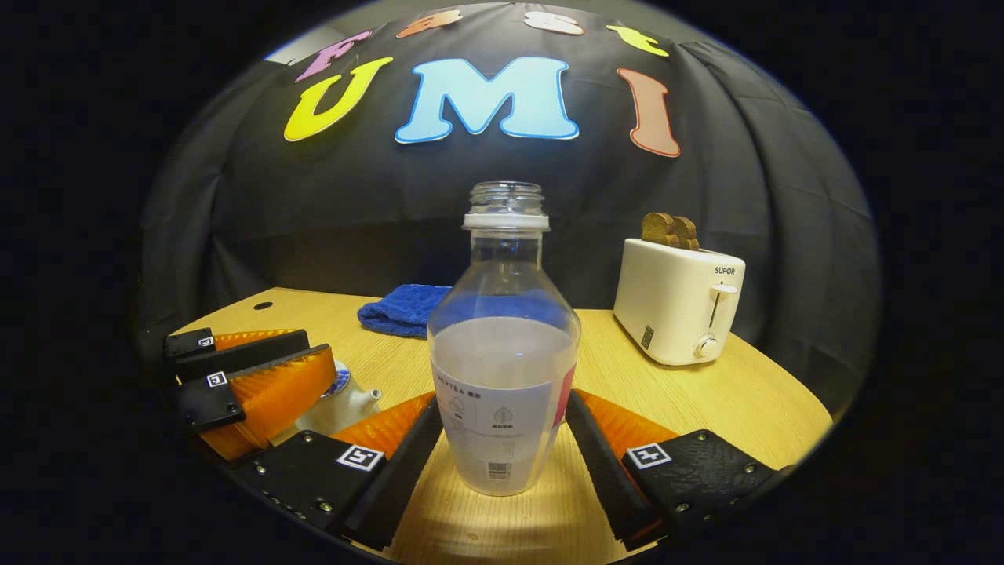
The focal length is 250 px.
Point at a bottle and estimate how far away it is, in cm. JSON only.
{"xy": [503, 320], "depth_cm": 8.5}
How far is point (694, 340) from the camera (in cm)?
21.7
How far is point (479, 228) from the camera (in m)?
0.089
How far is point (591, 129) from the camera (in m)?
0.362
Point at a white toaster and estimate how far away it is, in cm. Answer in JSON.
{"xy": [681, 283], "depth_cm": 21.6}
